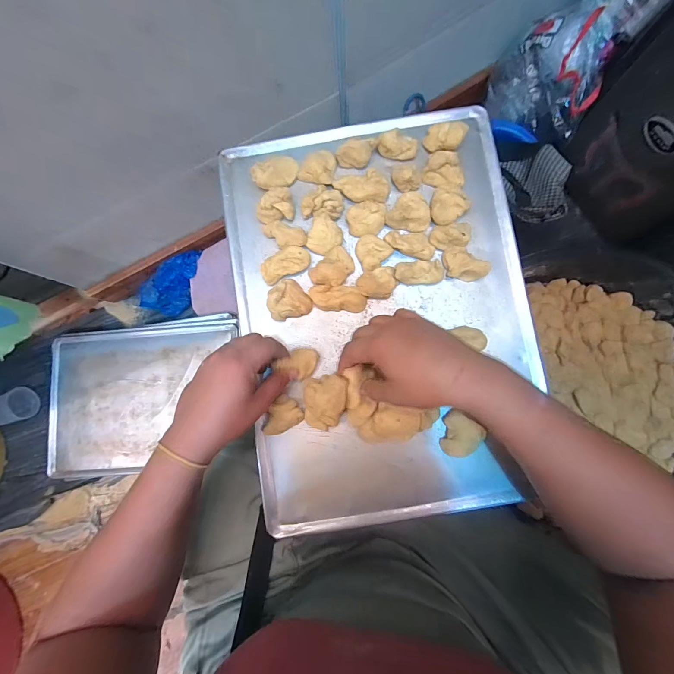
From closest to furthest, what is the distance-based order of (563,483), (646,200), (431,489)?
(563,483) → (431,489) → (646,200)

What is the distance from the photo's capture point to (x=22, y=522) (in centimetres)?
80.9

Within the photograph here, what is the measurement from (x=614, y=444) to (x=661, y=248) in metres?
0.625

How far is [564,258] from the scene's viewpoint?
63.2cm

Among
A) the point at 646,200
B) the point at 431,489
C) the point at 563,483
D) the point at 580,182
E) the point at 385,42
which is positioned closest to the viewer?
the point at 563,483

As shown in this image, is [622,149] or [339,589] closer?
[339,589]

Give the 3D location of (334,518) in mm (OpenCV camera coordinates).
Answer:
(-3, 196, 349)

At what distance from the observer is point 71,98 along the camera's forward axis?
0.469 m

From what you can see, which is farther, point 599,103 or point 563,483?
point 599,103

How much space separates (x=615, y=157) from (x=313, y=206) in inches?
25.81

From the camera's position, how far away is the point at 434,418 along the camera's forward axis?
341mm

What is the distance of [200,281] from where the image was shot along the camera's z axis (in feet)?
2.574

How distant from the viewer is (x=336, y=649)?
0.792ft

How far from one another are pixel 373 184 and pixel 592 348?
0.604 meters

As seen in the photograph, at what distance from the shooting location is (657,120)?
1.784 feet

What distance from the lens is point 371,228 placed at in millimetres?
372

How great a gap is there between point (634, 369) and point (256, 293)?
2.512 feet

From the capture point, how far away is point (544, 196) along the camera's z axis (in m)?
0.620

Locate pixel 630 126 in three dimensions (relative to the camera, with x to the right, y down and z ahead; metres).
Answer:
(0.528, -0.380, 0.582)

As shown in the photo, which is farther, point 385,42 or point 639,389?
point 639,389

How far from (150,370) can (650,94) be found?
1.148m

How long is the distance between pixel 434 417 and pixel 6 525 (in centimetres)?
110.7

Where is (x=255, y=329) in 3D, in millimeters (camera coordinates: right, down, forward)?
(-95, -9, 376)
